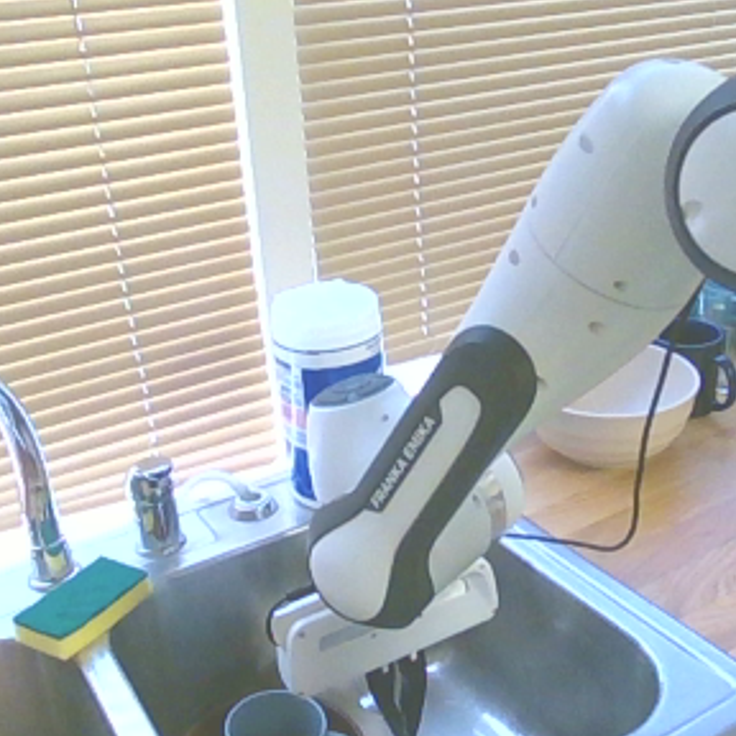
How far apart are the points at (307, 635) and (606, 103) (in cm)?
49.3
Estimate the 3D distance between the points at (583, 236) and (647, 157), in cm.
5.5
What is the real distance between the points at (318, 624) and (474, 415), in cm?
31.3
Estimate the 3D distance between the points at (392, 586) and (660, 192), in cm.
30.5
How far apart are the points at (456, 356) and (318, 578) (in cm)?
20.2
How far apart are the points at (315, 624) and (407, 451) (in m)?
0.263
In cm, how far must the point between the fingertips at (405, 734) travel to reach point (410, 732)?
1.2
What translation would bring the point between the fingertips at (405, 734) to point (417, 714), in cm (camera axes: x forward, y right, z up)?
-1.5, 1.1, 2.4
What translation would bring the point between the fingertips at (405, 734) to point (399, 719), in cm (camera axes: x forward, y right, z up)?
-2.3, -0.5, 2.2
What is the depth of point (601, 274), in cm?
54.3
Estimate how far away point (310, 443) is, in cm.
78.5
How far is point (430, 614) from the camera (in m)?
0.864
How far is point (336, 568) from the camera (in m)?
0.668
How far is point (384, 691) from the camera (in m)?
0.874
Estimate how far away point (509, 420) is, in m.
0.579
